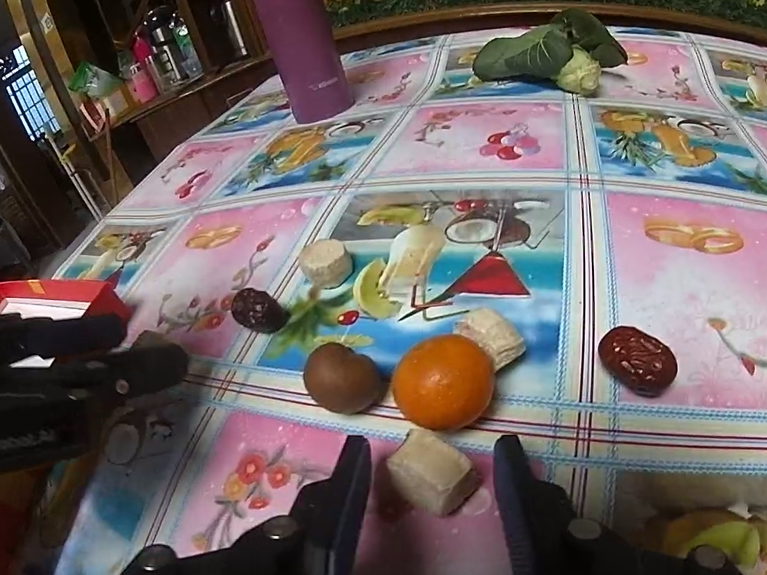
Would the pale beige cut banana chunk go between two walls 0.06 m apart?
Yes
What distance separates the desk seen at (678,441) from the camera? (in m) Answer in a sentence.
In camera coordinates, the desk has a depth of 0.118 m.
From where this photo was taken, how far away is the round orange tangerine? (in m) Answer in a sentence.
From the lens, the round orange tangerine is about 0.122 m away.
